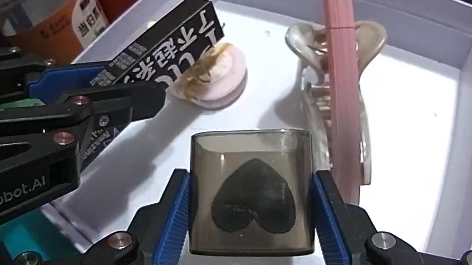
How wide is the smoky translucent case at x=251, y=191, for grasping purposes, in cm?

4 cm

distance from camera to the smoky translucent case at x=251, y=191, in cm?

10 cm

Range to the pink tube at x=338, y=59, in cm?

14 cm

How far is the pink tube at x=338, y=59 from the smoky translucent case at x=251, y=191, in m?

0.07 m

